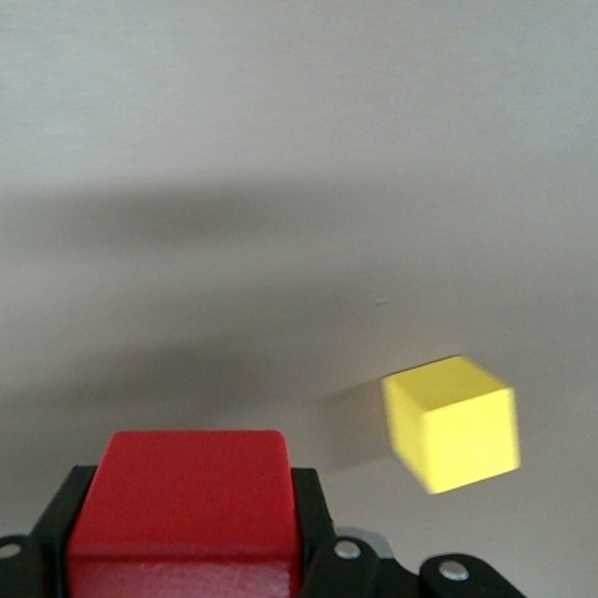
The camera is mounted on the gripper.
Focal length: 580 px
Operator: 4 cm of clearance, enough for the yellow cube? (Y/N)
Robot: N.
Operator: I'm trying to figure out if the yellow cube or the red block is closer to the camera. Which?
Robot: The red block.
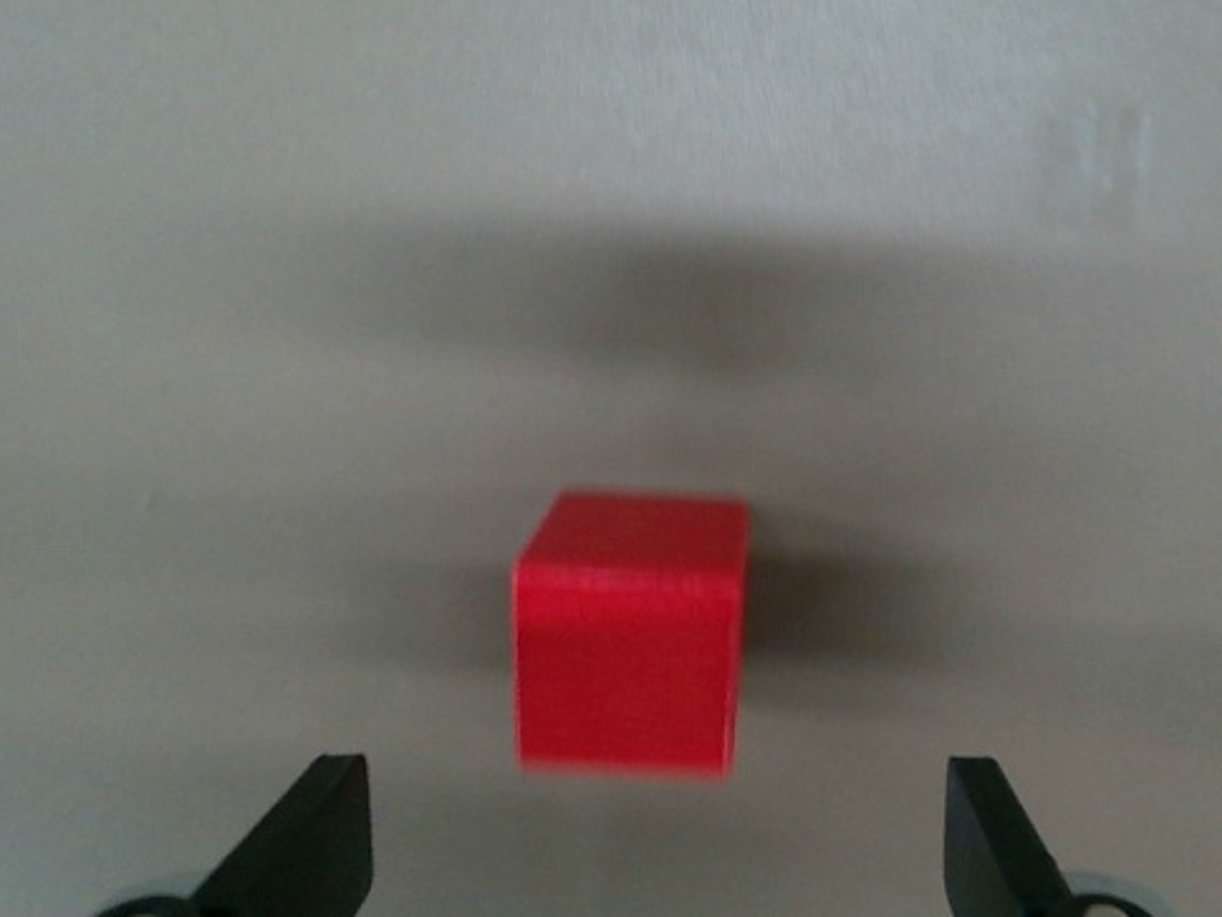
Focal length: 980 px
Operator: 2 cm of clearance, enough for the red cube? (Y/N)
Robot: N.
